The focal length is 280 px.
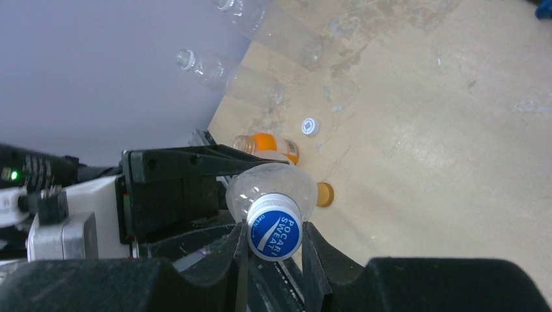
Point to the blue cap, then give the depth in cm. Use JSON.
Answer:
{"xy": [275, 235], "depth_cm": 14.7}

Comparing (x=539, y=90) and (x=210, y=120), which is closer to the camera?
(x=539, y=90)

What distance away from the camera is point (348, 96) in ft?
1.515

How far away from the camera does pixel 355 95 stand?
45.3cm

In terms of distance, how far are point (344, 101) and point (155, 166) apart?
344 mm

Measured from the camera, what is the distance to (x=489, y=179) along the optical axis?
0.313m

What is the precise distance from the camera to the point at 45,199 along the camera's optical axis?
0.147 metres

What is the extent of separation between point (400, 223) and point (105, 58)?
61.9cm

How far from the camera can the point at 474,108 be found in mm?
333

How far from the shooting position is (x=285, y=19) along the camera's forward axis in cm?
44.5

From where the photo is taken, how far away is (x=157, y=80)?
25.39 inches

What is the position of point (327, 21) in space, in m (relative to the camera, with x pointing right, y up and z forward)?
(0.085, 0.253, 0.517)

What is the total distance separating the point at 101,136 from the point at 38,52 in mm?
205

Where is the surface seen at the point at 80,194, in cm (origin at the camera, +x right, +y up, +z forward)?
(-12.6, -2.2, 17.6)

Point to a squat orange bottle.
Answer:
(272,145)

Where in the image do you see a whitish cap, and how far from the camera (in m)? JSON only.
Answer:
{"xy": [310, 125], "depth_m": 0.496}

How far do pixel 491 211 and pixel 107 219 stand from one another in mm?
370

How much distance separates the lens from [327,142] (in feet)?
1.571

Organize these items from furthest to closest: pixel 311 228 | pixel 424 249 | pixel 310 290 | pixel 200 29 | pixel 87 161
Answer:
pixel 87 161, pixel 200 29, pixel 424 249, pixel 311 228, pixel 310 290

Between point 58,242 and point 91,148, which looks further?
point 91,148
